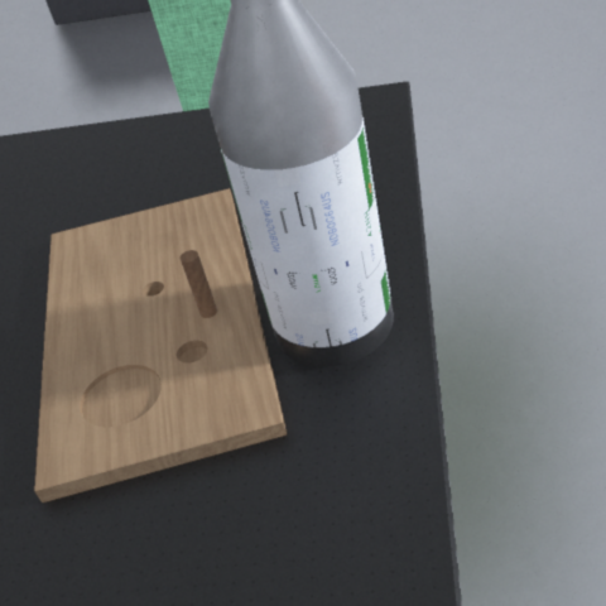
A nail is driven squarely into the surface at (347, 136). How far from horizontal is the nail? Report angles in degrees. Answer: Approximately 0°.
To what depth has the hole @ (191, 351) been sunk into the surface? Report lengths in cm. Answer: Approximately 0.5 cm.
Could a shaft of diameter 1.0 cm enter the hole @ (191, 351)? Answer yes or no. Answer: Yes.
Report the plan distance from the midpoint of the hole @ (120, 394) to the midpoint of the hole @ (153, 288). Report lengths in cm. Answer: Approximately 8.4 cm.
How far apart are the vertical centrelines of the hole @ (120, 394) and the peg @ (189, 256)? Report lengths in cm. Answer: Approximately 7.0 cm.
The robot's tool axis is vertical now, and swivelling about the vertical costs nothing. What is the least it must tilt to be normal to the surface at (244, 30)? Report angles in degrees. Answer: Approximately 64°.
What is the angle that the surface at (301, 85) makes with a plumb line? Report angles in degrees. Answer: Approximately 26°.
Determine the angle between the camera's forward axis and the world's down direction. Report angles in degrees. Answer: Approximately 49°.
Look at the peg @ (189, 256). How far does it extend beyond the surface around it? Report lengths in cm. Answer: Approximately 4.1 cm.
